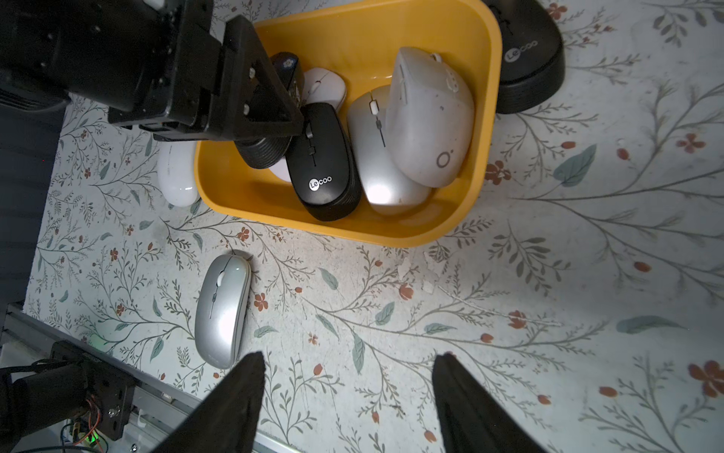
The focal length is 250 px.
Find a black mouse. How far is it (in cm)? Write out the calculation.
Position in the image: (320, 159)
Edge pixels: (288, 171), (351, 153)
Span in the image = sqrt((351 - 288)**2 + (171 - 153)**2) = 66 px
Physical span ~ 5.8 cm
Depth = focal length * physical span / span in the image = 250 * 5.8 / 66 = 22.0 cm
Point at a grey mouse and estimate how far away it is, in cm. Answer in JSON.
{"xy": [227, 280], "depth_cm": 27.0}
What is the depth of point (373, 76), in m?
0.241
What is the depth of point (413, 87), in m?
0.174
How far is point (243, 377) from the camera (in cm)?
7.9
